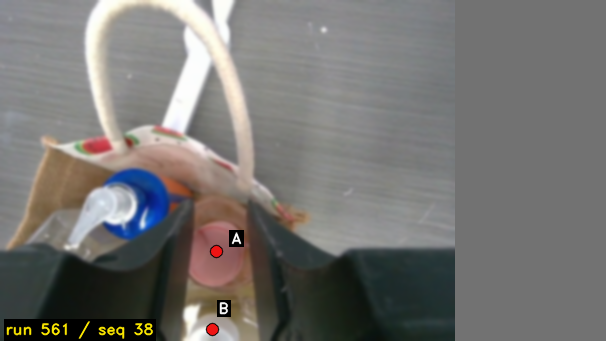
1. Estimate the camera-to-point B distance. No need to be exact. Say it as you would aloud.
Sixteen centimetres
